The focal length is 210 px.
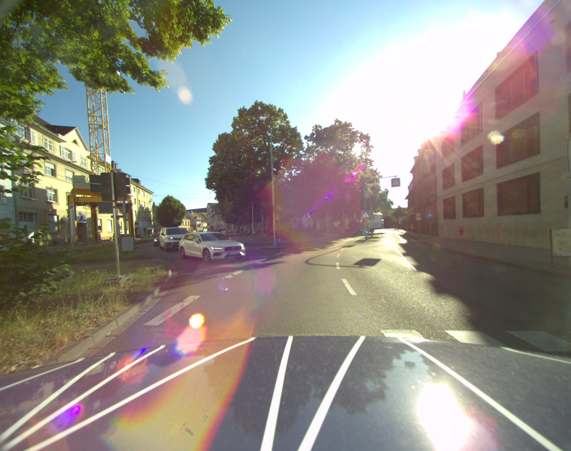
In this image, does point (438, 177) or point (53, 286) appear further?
point (438, 177)

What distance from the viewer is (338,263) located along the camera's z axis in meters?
9.86

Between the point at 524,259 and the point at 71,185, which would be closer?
the point at 524,259

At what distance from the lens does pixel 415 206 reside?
39.6 metres

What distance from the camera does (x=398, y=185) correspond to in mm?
20001

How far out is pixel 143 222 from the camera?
60.8 m

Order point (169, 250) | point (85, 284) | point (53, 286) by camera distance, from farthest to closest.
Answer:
1. point (169, 250)
2. point (85, 284)
3. point (53, 286)

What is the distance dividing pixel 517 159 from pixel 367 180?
62.0 ft

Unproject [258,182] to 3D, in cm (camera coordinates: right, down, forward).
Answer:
(-296, -463, 2327)

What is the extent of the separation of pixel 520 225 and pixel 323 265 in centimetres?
1169

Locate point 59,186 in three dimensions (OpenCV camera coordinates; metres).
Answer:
(-30.99, -5.34, 30.19)

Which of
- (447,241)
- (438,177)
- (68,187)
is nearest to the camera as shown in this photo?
(447,241)

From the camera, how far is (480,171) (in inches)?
609

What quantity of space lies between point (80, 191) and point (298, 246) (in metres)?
30.1

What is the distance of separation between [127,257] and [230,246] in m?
6.56

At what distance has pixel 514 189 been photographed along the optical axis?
12.1 m

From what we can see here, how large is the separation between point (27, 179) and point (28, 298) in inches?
94.5

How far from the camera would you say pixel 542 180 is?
33.3 ft

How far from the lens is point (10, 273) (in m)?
3.89

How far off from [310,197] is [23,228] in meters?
35.7

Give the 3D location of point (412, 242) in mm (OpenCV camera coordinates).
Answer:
(12800, 1700, 21105)

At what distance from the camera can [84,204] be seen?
30.1 m

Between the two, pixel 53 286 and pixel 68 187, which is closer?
pixel 53 286
